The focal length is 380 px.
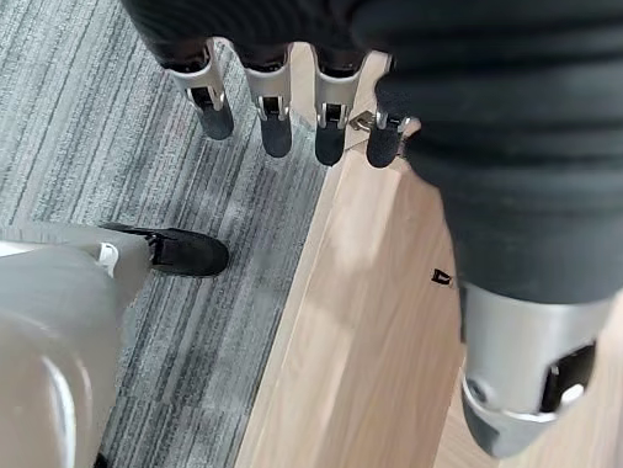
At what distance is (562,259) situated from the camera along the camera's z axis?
58mm

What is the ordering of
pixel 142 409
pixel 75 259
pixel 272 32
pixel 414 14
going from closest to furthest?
pixel 414 14 → pixel 272 32 → pixel 75 259 → pixel 142 409

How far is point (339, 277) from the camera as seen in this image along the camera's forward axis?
60.3 centimetres

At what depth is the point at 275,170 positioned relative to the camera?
2.074 feet

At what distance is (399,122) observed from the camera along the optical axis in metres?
0.147

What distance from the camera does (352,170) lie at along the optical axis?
0.612 metres

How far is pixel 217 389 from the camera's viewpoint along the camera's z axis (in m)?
0.596

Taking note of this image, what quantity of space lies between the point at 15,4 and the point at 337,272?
0.564 m

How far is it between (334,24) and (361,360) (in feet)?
1.967

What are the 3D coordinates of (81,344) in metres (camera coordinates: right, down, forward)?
(-0.074, 0.036, 0.121)

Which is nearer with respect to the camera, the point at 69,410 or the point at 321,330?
the point at 69,410

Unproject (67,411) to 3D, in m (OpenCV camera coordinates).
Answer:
(-0.068, 0.050, 0.104)

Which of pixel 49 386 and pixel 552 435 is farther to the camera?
pixel 552 435

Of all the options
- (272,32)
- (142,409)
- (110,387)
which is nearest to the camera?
(272,32)

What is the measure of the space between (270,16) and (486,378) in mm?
81

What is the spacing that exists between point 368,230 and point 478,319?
552 mm

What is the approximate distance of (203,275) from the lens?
0.581 m

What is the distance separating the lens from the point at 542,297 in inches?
2.44

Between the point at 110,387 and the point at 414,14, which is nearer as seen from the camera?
the point at 414,14

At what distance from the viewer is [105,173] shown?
0.538 metres

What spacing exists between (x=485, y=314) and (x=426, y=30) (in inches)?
1.90

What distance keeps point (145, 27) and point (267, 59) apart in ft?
0.202

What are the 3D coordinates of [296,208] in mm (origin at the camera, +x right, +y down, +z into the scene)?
(-26, -42, 647)
